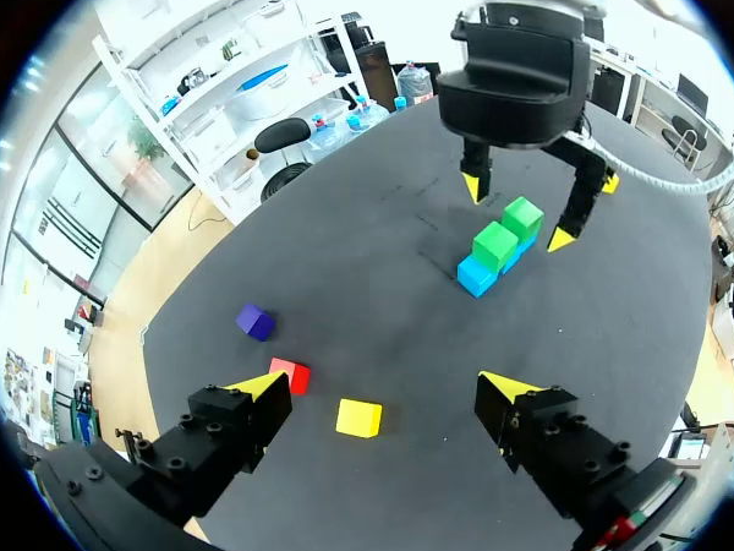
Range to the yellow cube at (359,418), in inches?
7.5 inches
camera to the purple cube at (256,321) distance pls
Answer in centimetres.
26.8 centimetres
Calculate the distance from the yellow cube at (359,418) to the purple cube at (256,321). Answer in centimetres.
15.6 centimetres
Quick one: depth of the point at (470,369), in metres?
0.210 metres
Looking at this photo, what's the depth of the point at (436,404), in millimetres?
204 millimetres
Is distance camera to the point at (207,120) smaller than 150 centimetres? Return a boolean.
True
